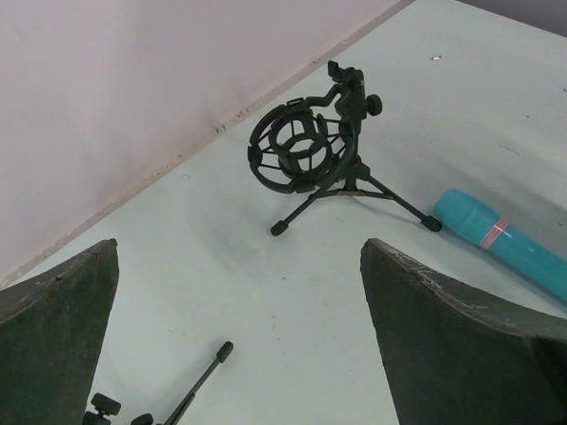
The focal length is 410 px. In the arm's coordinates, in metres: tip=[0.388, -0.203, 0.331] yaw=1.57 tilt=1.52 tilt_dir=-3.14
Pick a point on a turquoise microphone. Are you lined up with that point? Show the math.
Turquoise microphone: pixel (467, 215)
Going straight down, the gripper lands at: (312, 411)
Error right in the picture: about 0.192 m
Error up in the picture: about 0.180 m
Picture right, in the arm's axes = (cos(yaw), sin(yaw)) = (cos(1.57), sin(1.57)) = (0.001, 1.000)
Picture up, in the arm's axes = (-sin(yaw), cos(yaw)) = (-1.000, 0.001)
Move = error right * picture right + error up * picture up = 0.192 * (0.001, 1.000) + 0.180 * (-1.000, 0.001) = (-0.180, 0.192) m
New position = tip + move = (0.388, -0.203) + (-0.180, 0.192) = (0.208, -0.011) m
Length of the move = sqrt((-0.180)^2 + 0.192^2) = 0.263 m
Lined up (within 0.02 m)? 0.263 >= 0.02, so no
